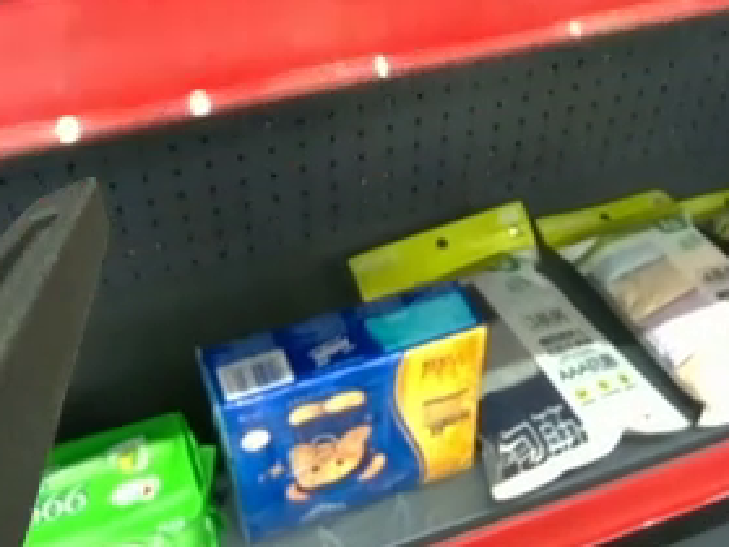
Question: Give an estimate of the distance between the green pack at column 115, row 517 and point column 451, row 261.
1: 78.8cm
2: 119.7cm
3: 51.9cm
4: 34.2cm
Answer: 4

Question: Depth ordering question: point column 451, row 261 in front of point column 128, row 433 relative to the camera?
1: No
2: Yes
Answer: 1

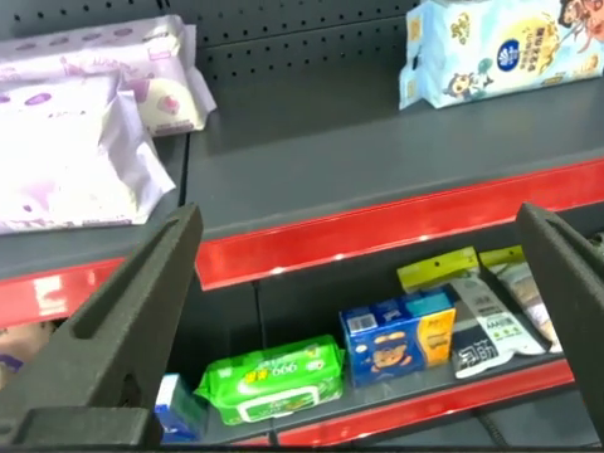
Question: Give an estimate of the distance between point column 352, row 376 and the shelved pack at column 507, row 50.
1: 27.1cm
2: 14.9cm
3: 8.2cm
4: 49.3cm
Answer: 4

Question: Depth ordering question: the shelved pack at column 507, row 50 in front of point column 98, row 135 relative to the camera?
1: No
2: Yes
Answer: 1

